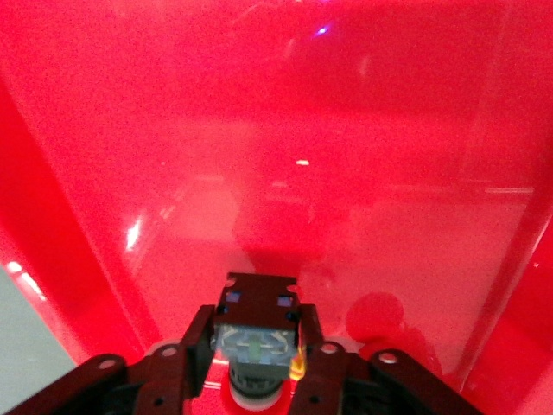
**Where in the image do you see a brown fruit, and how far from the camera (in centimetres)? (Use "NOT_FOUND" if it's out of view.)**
NOT_FOUND

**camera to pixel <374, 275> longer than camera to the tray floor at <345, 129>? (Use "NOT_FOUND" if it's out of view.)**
yep

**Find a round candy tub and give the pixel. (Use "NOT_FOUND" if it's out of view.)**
NOT_FOUND

